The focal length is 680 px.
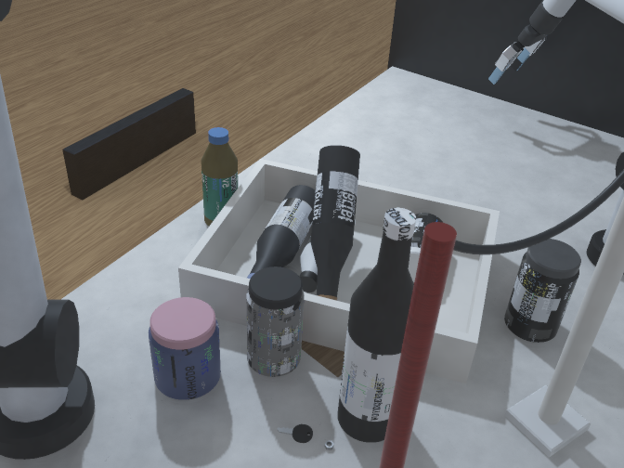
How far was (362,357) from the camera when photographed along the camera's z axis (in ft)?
2.367

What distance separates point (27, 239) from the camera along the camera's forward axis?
65.9cm

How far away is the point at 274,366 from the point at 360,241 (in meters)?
0.314

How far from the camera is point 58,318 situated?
0.708m

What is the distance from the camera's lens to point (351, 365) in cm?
74.4

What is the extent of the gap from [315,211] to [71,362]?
0.380 meters

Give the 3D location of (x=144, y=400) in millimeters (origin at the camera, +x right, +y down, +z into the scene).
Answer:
(-202, 201, 835)

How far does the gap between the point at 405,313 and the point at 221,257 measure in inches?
16.46

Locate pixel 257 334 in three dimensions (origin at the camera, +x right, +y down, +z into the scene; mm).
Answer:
(-65, 121, 828)

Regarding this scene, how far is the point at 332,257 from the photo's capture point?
36.99 inches

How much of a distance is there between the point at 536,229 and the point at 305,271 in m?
0.438

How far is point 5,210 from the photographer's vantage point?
62.3 cm

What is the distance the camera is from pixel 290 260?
3.333ft

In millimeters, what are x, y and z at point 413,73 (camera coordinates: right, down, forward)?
(244, -385, 1633)

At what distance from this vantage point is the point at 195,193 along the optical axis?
273.1cm

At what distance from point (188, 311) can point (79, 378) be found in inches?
5.86

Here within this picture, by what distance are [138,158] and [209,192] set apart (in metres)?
1.862

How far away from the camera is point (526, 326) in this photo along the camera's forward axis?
0.923 meters
